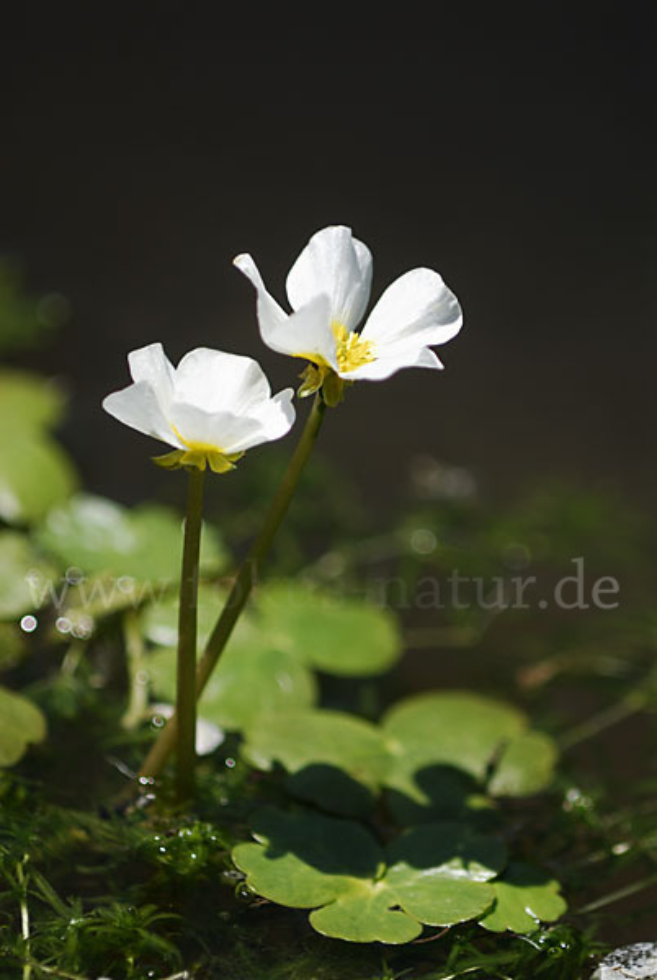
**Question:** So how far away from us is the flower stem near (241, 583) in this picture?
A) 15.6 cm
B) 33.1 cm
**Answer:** A

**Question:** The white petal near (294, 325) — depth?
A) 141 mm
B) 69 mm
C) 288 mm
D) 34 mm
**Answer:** A

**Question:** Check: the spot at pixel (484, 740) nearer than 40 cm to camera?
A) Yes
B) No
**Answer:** A

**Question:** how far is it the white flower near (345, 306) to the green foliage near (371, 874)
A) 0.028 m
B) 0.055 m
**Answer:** B

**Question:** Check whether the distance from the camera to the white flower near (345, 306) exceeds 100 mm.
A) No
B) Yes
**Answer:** B

